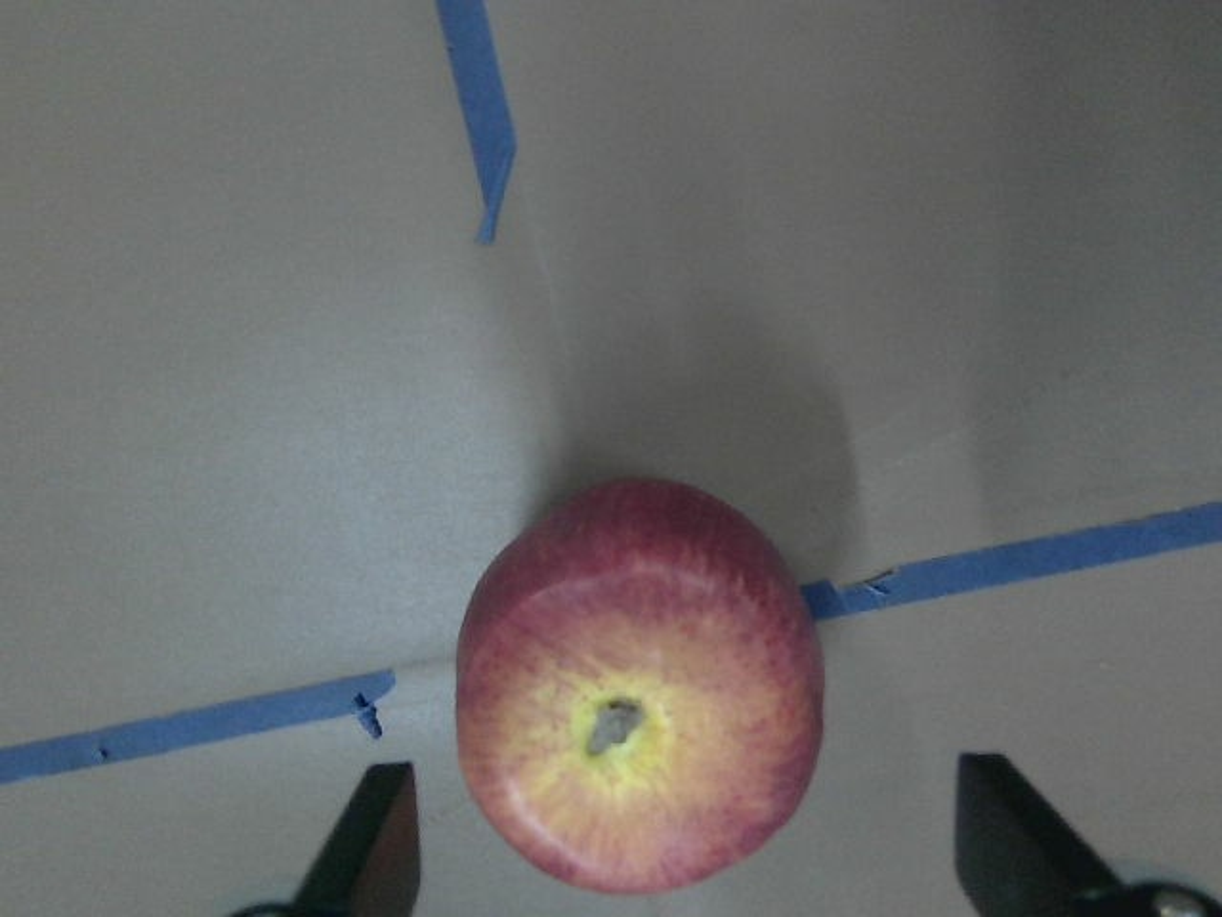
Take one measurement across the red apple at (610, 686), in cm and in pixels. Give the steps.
Real size ≈ 6.7 cm
Edge pixels: (457, 686), (823, 686)
Size in the image = 823 - 457 = 366 px
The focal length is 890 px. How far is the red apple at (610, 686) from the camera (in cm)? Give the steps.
Distance = focal length · real size / size in the image = 890 · 6.7 / 366 = 16.3 cm
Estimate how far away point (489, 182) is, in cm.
19.4
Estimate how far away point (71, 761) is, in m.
0.230
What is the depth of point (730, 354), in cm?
20.0
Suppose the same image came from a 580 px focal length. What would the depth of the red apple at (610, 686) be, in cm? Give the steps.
Distance = focal length · real size / size in the image = 580 · 6.7 / 366 = 10.6 cm
